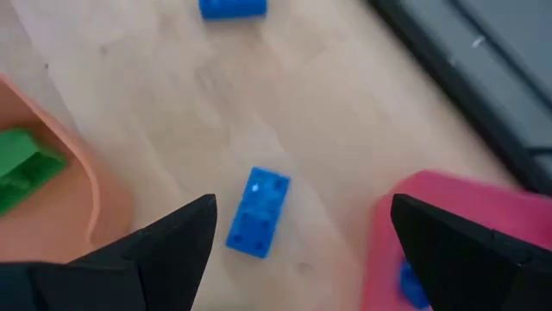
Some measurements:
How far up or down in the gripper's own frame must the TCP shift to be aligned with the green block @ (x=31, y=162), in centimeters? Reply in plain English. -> For the arm to point straight at the green block @ (x=31, y=162), its up/down shift in the gripper's frame is 2.2 centimetres down.
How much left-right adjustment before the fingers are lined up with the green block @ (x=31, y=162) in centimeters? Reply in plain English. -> The left/right gap between the gripper fingers and the green block @ (x=31, y=162) measures 19.8 centimetres left.
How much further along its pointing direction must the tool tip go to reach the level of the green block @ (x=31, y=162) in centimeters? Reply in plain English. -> In the pointing direction, the distance still to close between the jaws and the green block @ (x=31, y=162) is 9.8 centimetres.
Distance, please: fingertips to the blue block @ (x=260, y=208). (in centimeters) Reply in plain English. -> Straight-line range from the fingertips to the blue block @ (x=260, y=208): 10.5 centimetres.
